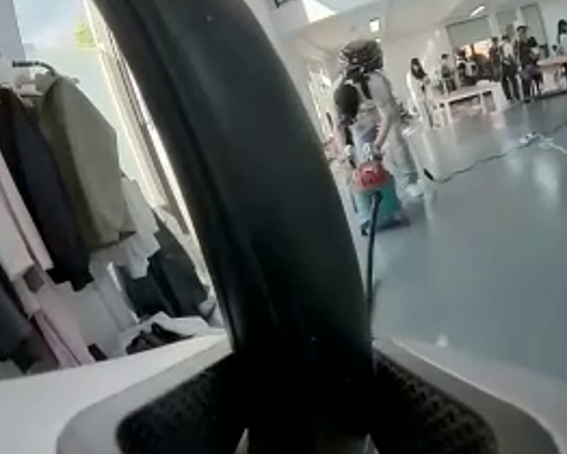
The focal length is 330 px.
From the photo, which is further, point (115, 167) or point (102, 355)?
point (102, 355)

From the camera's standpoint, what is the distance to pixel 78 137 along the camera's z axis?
100.3 centimetres

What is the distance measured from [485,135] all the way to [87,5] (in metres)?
4.361

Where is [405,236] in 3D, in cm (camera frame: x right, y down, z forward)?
(79.1, 7.4, 201.7)

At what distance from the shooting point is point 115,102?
2.143m

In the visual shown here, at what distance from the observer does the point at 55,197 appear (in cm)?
90.7

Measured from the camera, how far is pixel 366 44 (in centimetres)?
214.0

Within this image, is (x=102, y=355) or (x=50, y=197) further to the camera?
(x=102, y=355)

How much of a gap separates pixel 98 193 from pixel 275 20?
515.8cm

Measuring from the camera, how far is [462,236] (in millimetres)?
1736

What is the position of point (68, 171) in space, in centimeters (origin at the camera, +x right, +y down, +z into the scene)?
(-72.4, -16.7, 98.4)

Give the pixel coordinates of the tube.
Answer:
(200, 141)

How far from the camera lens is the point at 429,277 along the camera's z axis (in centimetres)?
152.4

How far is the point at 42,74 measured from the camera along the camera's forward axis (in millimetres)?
985

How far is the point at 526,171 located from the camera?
6.941 feet

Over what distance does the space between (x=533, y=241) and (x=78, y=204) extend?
6.566ft

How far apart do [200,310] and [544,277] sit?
1710mm

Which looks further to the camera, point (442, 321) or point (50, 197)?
point (442, 321)
